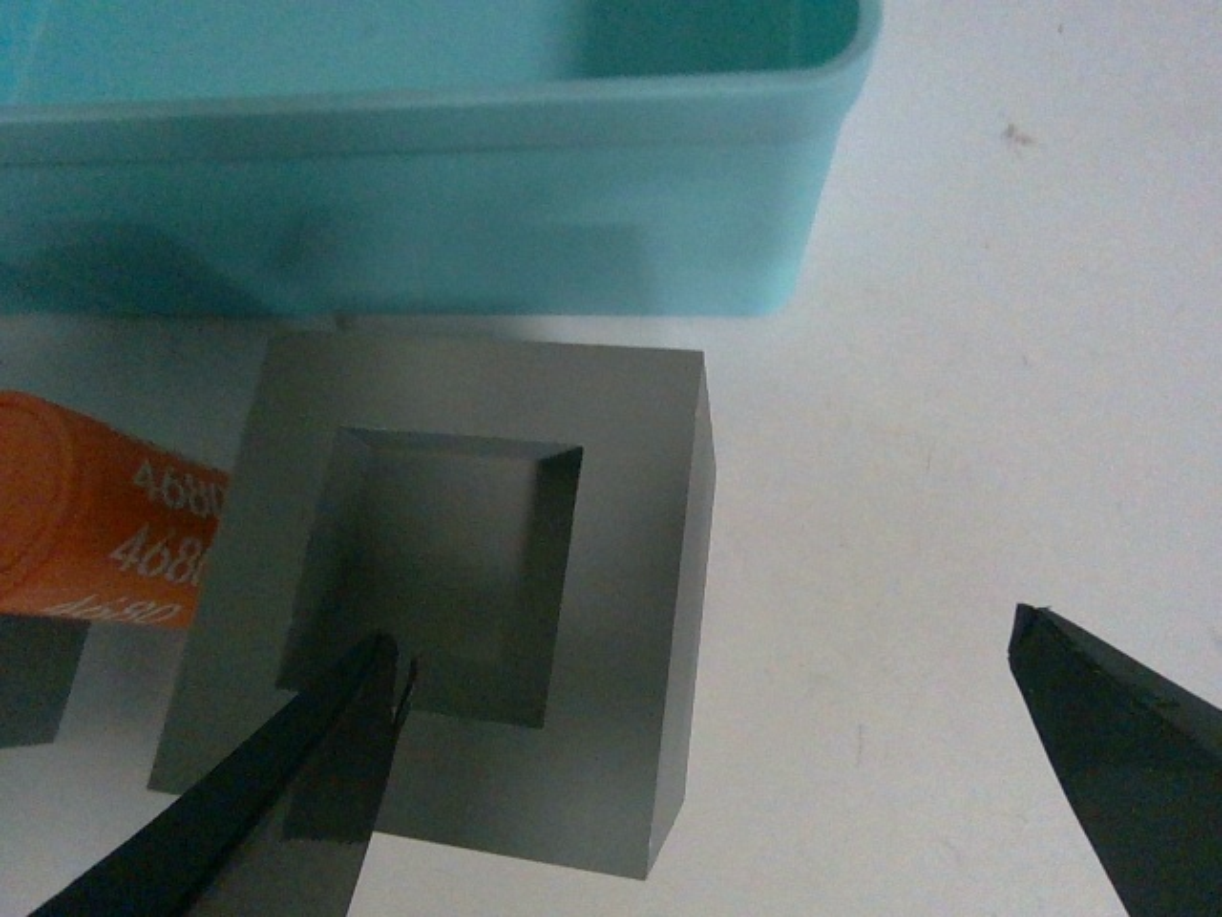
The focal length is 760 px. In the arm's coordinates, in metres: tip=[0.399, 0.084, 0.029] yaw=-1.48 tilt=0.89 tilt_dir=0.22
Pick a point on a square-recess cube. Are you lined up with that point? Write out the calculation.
Square-recess cube: at (611, 575)
Spot straight below the gripper: (683, 661)
Gap right in the image ≈ -0.012 m
Gap up in the image ≈ 0.015 m
Image right, in the arm's axes = (cos(yaw), sin(yaw)) = (cos(-1.48), sin(-1.48)) = (0.091, -0.996)
Image up, in the arm's axes = (-sin(yaw), cos(yaw)) = (0.996, 0.091)
Move = gap right · image right + gap up · image up = -0.012 · (0.091, -0.996) + 0.015 · (0.996, 0.091) = (0.014, 0.013) m
Target = tip + move = (0.399, 0.084) + (0.014, 0.013) = (0.413, 0.097) m
Length of the move = √(0.014² + 0.013²) = 0.019 m
Lined up (within 0.02 m)? 0.019 < 0.02, so yes
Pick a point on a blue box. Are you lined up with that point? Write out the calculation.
Blue box: at (422, 213)
Spot straight below the gripper: (683, 661)
Gap right in the image ≈ -0.059 m
Gap up in the image ≈ 0.104 m
Image right, in the arm's axes = (cos(yaw), sin(yaw)) = (cos(-1.48), sin(-1.48)) = (0.091, -0.996)
Image up, in the arm's axes = (-sin(yaw), cos(yaw)) = (0.996, 0.091)
Move = gap right · image right + gap up · image up = -0.059 · (0.091, -0.996) + 0.104 · (0.996, 0.091) = (0.098, 0.068) m
Target = tip + move = (0.399, 0.084) + (0.098, 0.068) = (0.497, 0.152) m
Length of the move = √(0.098² + 0.068²) = 0.119 m
Lined up (within 0.02 m)? 0.119 ≥ 0.02, so no
